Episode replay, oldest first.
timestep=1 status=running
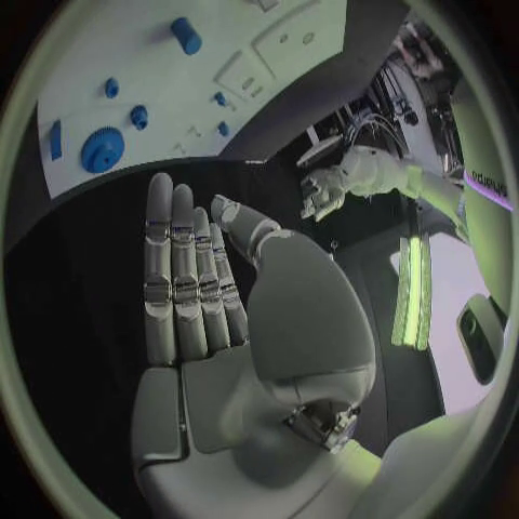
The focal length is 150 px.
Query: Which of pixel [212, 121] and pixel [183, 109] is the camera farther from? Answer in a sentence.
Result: The more distant is pixel [212, 121].
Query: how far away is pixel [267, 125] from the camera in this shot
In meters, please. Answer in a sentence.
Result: That's 0.372 meters.
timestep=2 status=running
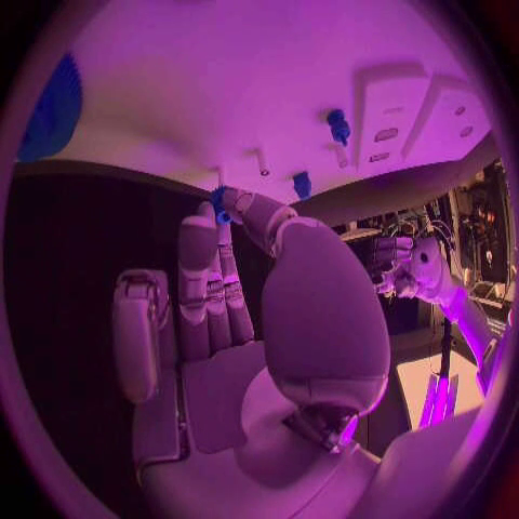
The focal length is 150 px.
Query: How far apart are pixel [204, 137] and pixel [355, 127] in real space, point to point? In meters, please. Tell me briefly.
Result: Straight line: 0.120 meters.
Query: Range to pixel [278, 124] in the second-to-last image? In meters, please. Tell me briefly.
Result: Approximately 0.400 meters.
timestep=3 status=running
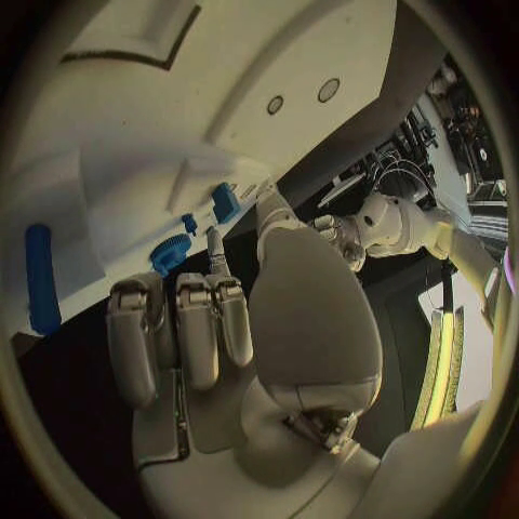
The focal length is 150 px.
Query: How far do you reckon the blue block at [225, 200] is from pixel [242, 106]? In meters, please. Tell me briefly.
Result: Somewhere around 0.067 meters.
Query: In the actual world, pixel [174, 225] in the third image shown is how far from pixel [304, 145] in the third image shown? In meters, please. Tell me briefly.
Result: Around 0.169 meters, point to point.
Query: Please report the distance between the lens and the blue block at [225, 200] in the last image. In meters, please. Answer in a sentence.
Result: The depth is 0.122 meters.
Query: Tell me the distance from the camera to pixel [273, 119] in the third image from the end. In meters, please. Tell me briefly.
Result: Roughly 0.350 meters.
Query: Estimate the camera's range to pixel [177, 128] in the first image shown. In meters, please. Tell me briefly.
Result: Somewhere near 0.187 meters.
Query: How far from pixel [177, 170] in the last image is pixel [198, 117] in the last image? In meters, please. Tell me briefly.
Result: Roughly 0.035 meters in a straight line.
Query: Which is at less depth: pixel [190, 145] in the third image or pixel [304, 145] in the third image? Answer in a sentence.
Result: Pixel [190, 145] in the third image is closest.
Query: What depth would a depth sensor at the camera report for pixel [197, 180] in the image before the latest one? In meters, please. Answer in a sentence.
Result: It's roughly 0.135 meters from the lens.
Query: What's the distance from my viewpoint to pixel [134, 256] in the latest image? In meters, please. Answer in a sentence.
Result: It's 0.135 meters away.
